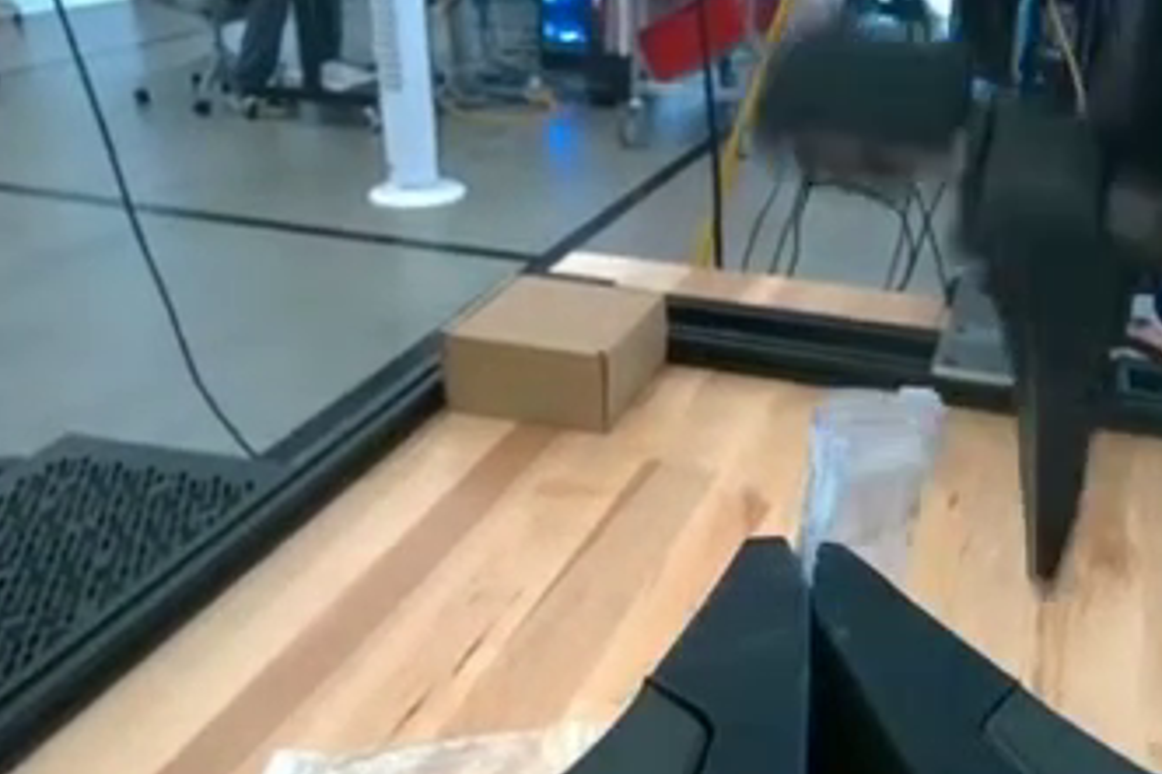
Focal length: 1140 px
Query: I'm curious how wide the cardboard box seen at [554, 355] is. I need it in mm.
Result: 135
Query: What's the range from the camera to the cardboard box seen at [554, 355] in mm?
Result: 657
